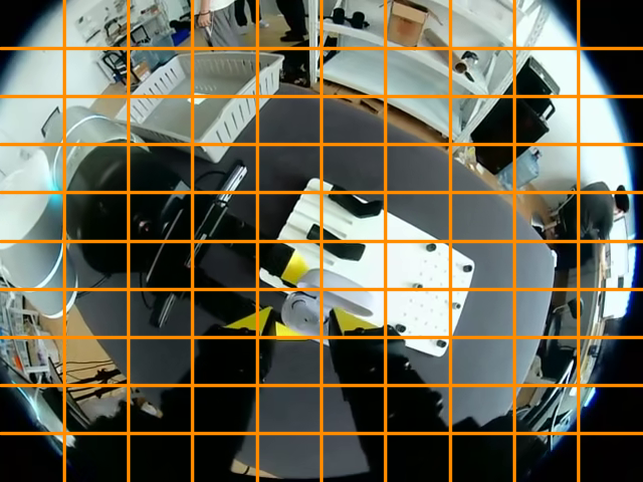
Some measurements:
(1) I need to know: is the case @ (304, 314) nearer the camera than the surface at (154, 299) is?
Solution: Yep.
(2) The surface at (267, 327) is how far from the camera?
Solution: Somewhere near 8.9 cm.
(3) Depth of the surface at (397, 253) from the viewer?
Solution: Estimated at 27.2 cm.
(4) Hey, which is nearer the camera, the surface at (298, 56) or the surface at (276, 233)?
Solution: Going with the surface at (276, 233).
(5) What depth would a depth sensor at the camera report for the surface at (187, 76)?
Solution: The surface at (187, 76) sits about 37.8 cm away.
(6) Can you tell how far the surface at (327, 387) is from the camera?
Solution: The surface at (327, 387) sits about 23.2 cm away.
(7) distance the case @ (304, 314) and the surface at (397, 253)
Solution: Roughly 19.8 cm.
